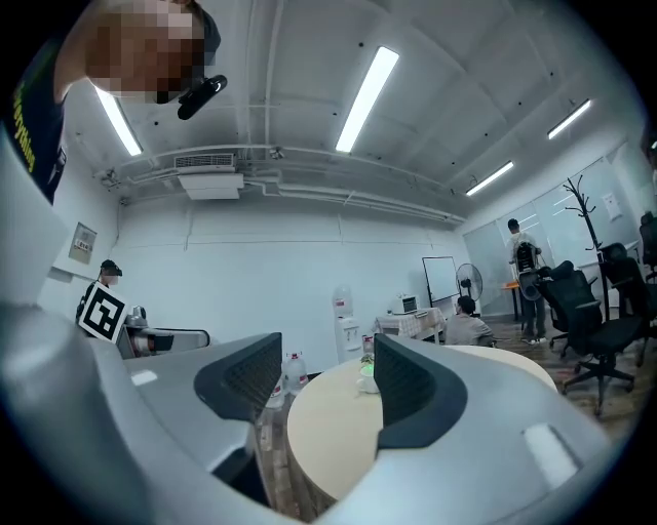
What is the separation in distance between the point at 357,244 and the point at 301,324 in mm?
1660

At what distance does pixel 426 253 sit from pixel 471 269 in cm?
105.8

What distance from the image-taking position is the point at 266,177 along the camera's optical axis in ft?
6.563

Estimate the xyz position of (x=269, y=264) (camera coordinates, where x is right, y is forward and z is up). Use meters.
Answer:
(-0.879, 2.253, -0.064)

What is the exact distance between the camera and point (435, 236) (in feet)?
11.762

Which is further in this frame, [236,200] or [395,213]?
[395,213]

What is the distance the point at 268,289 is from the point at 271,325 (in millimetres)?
512

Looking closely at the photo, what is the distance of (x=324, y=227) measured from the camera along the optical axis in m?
2.704

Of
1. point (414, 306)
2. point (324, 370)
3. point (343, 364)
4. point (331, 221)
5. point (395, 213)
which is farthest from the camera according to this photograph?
point (395, 213)

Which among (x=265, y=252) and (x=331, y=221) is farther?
(x=331, y=221)

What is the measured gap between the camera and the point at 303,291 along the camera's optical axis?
2.274 m

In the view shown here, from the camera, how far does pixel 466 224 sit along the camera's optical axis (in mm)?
3514

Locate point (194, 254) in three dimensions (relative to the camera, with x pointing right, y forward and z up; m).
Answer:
(-2.038, 1.947, 0.076)

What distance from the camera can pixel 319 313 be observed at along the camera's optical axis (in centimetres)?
225.0

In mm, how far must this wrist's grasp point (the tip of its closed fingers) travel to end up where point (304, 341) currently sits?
2289

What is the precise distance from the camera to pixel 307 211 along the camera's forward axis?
2.702 metres

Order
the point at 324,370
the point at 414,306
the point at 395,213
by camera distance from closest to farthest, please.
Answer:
the point at 324,370
the point at 414,306
the point at 395,213

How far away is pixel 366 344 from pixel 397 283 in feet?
4.216

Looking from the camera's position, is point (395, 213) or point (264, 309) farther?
point (395, 213)

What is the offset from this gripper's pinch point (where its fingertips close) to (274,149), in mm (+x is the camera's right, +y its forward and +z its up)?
(-610, 1420, 1336)

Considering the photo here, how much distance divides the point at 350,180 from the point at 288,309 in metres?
2.691

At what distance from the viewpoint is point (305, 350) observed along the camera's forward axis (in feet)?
6.688

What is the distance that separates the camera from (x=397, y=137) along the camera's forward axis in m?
2.277

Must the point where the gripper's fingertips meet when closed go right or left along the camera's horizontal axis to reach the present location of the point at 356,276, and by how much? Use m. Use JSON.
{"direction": "right", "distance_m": 0.493}

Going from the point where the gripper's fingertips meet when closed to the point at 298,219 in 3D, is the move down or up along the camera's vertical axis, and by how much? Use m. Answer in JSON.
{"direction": "up", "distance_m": 0.740}

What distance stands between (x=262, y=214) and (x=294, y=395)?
2.680 m

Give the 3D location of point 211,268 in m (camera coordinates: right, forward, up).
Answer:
(-1.710, 1.982, -0.124)
